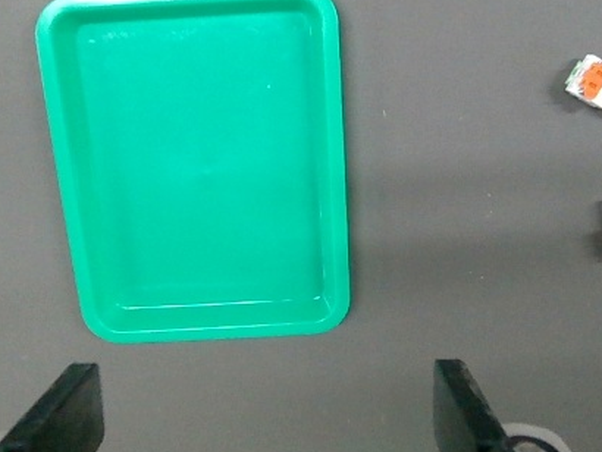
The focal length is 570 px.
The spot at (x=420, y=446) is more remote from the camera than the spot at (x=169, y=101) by 12.2 cm.
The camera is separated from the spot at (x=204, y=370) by 61.8 cm.
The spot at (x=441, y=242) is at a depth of 57.1 cm.
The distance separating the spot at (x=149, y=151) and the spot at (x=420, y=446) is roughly 43.4 cm.
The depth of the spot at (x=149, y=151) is 54.2 cm.
